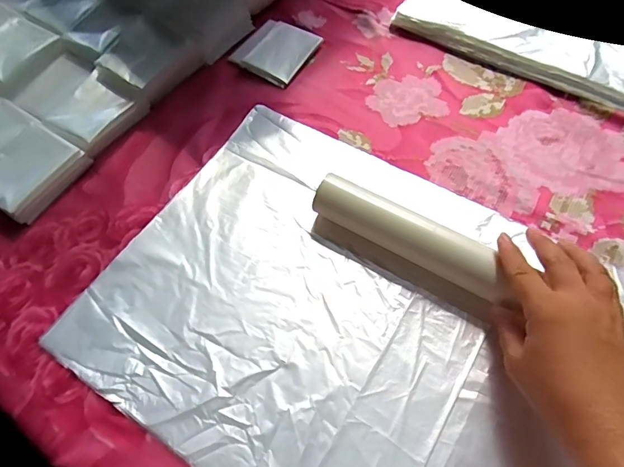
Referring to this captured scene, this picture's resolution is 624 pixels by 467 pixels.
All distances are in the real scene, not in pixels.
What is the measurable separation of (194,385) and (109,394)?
0.211 feet

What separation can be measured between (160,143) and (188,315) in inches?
7.55

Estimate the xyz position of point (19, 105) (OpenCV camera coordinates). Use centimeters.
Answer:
(-29.7, -13.0, 43.7)

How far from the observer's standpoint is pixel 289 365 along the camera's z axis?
0.334 meters

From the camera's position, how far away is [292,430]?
12.17 inches

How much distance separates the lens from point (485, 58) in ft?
1.577

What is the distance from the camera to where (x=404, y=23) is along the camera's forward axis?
0.514 meters

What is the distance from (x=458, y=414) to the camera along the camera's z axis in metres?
0.311

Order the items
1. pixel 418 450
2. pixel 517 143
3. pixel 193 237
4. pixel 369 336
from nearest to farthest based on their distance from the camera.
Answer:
pixel 418 450 → pixel 369 336 → pixel 193 237 → pixel 517 143

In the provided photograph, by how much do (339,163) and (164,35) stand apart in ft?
0.760

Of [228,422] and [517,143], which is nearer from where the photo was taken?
[228,422]

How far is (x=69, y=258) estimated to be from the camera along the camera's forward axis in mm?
385

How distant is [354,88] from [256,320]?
27.9cm

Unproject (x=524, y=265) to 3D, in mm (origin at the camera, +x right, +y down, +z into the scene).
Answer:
(149, 22, 300)

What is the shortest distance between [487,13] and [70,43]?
1.547ft

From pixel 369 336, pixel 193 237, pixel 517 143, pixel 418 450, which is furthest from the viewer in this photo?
pixel 517 143

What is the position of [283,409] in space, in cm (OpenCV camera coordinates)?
(-2.1, 13.0, 31.7)

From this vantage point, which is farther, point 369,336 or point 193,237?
point 193,237

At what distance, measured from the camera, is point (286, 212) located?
40.0 cm

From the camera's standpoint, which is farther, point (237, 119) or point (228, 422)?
point (237, 119)

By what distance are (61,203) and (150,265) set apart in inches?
4.94

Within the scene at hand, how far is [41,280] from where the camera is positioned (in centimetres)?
37.8

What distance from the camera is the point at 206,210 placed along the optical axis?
1.330ft
